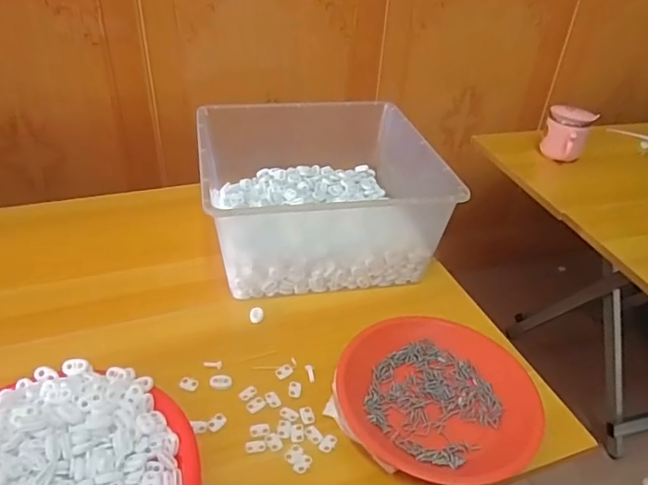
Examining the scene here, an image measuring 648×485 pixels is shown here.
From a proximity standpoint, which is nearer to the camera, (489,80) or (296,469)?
(296,469)

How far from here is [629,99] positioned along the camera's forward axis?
1233 mm

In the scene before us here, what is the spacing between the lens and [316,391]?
52.2cm

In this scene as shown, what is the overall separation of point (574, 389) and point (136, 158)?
1.085 metres

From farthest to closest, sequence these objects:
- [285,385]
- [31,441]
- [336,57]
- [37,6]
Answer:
[336,57], [37,6], [285,385], [31,441]

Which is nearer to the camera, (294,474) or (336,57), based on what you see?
(294,474)

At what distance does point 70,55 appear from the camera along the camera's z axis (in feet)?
2.655

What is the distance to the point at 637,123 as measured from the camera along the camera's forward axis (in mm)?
1236

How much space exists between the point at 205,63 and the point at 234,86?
0.215 feet

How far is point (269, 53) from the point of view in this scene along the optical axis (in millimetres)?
933

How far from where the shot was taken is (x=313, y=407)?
0.505 meters

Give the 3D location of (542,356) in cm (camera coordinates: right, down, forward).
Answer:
(52.8, 27.7, 124.9)

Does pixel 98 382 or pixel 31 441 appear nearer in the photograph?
pixel 31 441

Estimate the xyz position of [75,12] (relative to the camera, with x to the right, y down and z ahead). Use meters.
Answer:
(-0.377, -0.349, 0.783)

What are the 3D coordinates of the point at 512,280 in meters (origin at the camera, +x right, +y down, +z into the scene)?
(0.503, 0.103, 1.377)

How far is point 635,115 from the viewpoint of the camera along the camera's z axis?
1.242 meters

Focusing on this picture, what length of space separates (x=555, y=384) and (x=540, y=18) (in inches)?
32.22

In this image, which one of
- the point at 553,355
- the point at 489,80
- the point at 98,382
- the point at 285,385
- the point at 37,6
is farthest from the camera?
the point at 553,355

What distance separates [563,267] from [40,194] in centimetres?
116.6

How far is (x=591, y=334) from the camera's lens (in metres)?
1.194

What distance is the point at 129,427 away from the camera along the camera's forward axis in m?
0.446

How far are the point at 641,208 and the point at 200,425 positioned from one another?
111.1 cm

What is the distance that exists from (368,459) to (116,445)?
0.721 ft
